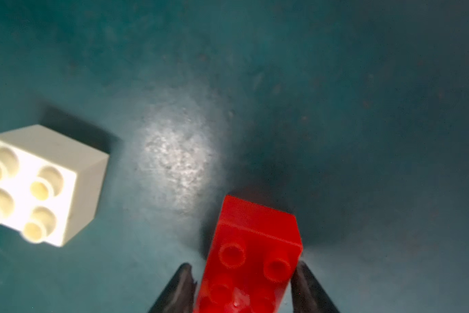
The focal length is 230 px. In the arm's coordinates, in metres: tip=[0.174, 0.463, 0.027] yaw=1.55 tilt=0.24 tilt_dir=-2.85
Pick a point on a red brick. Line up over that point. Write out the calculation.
Red brick: pixel (254, 228)
Going straight down, the gripper lands at: (237, 277)
Offset right in the picture ≈ 0.006 m
Offset up in the picture ≈ 0.027 m
Picture right, in the arm's axes = (cos(yaw), sin(yaw)) = (cos(1.55), sin(1.55)) = (0.021, 1.000)
Picture up, in the arm's axes = (-sin(yaw), cos(yaw)) = (-1.000, 0.021)
Move = offset right × picture right + offset up × picture up = 0.006 × (0.021, 1.000) + 0.027 × (-1.000, 0.021) = (-0.027, 0.007) m
Target = tip + move = (0.174, 0.463) + (-0.027, 0.007) = (0.147, 0.470) m
Length of the move = √((-0.027)² + 0.007²) = 0.028 m
Lined up before moving (within 0.02 m)? 0.028 ≥ 0.02, so no
